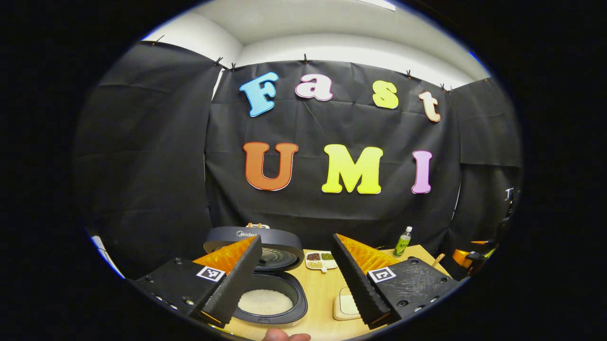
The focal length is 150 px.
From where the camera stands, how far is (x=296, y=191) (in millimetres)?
790

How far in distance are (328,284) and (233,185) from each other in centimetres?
73.9

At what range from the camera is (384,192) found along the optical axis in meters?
0.756

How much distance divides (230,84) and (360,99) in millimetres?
857

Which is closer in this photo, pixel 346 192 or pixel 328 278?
pixel 328 278

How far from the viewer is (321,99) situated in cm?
76.8

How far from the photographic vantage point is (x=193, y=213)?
27.05 inches

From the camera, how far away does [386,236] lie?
2.432 feet

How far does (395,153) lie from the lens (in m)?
0.753

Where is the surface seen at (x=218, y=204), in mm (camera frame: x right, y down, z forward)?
(-506, 224, 810)

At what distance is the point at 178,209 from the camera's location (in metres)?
0.595

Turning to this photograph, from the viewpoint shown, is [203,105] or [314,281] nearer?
[314,281]

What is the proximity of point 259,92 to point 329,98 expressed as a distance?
42.9 cm

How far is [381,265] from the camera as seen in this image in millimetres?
74

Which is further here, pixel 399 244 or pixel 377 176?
pixel 377 176

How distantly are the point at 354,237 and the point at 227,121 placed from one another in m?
1.075

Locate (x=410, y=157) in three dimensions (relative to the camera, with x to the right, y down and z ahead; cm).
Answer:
(65.1, -10.3, 73.3)

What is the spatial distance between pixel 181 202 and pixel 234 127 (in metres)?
0.581

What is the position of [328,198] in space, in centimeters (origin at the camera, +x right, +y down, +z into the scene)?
(14.0, 15.5, 77.4)

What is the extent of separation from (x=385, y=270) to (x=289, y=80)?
1019mm

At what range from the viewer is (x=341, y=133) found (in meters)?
0.780
